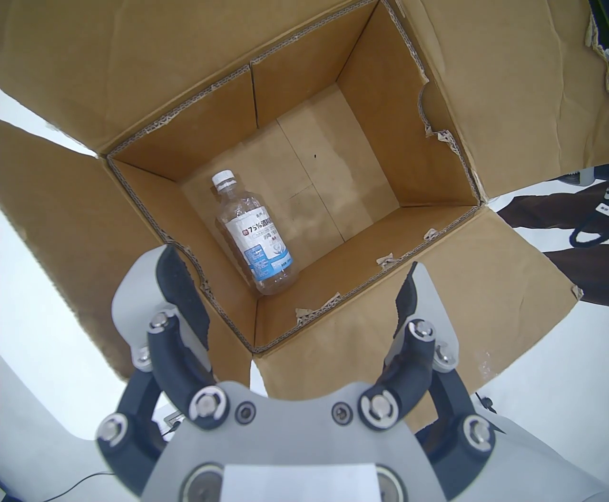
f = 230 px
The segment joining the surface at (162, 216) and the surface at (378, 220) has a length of 31.7 cm.
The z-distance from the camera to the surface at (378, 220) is 38.3 cm.
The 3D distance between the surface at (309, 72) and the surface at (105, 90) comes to 21.6 cm.
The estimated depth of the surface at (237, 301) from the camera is 27.3 cm.
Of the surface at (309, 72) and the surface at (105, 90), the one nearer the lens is the surface at (105, 90).
